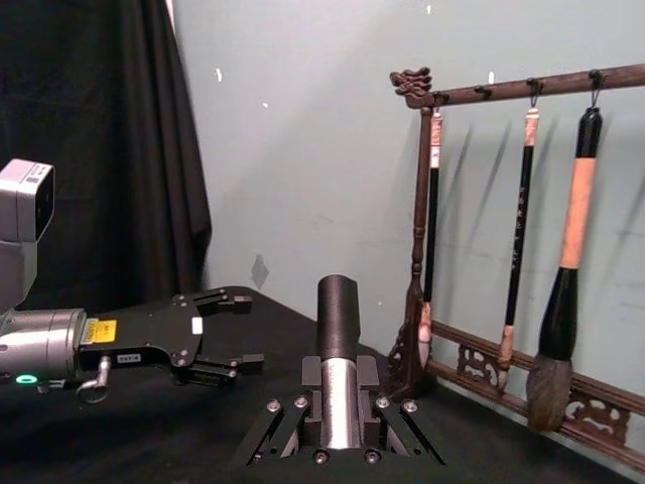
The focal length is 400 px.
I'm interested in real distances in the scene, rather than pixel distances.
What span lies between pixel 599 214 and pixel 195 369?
0.37 metres

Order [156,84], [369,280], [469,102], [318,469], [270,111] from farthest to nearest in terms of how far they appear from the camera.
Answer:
[156,84], [270,111], [369,280], [469,102], [318,469]

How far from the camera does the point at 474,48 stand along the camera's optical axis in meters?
0.41

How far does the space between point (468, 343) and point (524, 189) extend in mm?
160

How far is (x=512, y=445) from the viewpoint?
0.39 meters

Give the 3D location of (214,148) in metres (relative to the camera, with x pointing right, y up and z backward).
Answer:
(-0.244, 0.215, -0.913)

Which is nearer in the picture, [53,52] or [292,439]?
[292,439]

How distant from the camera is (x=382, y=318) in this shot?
56.7 cm

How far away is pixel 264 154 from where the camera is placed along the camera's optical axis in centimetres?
75.1

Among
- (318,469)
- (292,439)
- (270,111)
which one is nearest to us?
(318,469)

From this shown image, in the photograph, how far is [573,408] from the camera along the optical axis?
32.9 cm

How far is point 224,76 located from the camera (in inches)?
32.54

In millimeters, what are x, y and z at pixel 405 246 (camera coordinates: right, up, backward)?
(111, -6, -517)

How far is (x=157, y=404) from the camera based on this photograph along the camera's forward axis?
0.46m

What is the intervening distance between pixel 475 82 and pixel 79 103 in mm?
789

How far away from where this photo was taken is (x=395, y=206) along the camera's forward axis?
52.2cm

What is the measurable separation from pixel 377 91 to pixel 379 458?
48.6cm

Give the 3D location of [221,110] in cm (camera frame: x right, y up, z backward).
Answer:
(-21.4, 28.6, -85.7)

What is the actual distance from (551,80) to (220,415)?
17.65 inches

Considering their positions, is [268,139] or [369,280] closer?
[369,280]

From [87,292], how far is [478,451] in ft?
2.75

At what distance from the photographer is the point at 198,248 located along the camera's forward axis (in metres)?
1.04

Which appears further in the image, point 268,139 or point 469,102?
point 268,139
